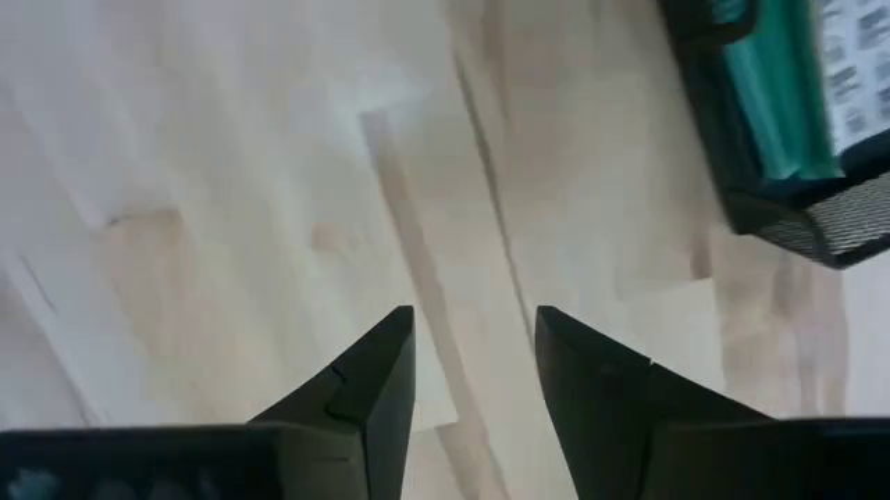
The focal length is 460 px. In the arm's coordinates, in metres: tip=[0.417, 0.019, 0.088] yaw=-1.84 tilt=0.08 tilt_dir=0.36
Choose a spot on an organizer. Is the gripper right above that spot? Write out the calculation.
Organizer: pixel (821, 217)
Where the gripper would land: (477, 227)
Error right in the picture ≈ 0.117 m
Error up in the picture ≈ 0.016 m
Picture right, in the arm's axes = (cos(yaw), sin(yaw)) = (cos(-1.84), sin(-1.84)) = (-0.266, -0.964)
Picture up, in the arm's axes = (-sin(yaw), cos(yaw)) = (0.964, -0.266)
Move = error right * picture right + error up * picture up = 0.117 * (-0.266, -0.964) + 0.016 * (0.964, -0.266) = (-0.016, -0.117) m
Goal = tip + move = (0.417, 0.019) + (-0.016, -0.117) = (0.401, -0.098) m
Distance to move = sqrt((-0.016)^2 + (-0.117)^2) = 0.118 m
Lined up (within 0.02 m)? 0.118 >= 0.02, so no
